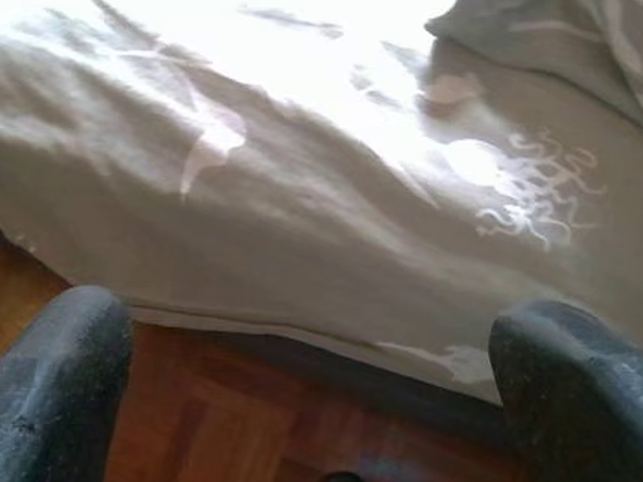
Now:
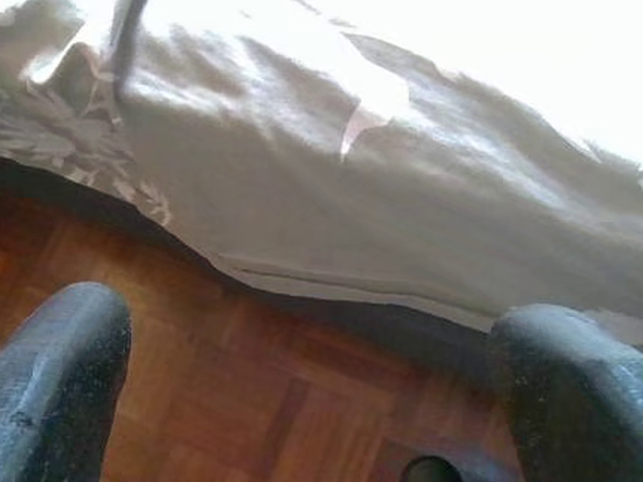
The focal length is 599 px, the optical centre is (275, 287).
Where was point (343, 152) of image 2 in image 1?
[183, 191]
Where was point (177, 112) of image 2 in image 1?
[9, 144]
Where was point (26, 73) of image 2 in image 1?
out of view
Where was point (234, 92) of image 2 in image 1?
[67, 125]
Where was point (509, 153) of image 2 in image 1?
[350, 197]
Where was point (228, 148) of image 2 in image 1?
[66, 183]
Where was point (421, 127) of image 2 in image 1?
[261, 167]
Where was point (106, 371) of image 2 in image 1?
on the gripper
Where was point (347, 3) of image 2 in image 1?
[183, 32]
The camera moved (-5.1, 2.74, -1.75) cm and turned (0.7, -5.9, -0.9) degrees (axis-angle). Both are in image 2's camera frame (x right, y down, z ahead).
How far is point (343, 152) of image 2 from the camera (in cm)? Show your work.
In image 1: (183, 191)
Lens distortion: small
With the camera's turn undone = (183, 191) rotated by (-0.7, 5.9, 0.9) degrees = (247, 199)
Shift in x = 247 - 343 = -96 px
Pixels from centre = 247 - 275 = -28 px
Depth = (focal length * move right - pixels from centre * move ahead) / shift = (599 * (-5.1) - (-28) * (-1.75)) / (-96) = (-3054.9 - 49) / (-96) = -3103.9 / (-96) = 32.3 cm
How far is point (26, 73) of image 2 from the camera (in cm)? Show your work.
In image 1: out of view, so can't triangulate
Depth by eye ≈ 36.6 cm
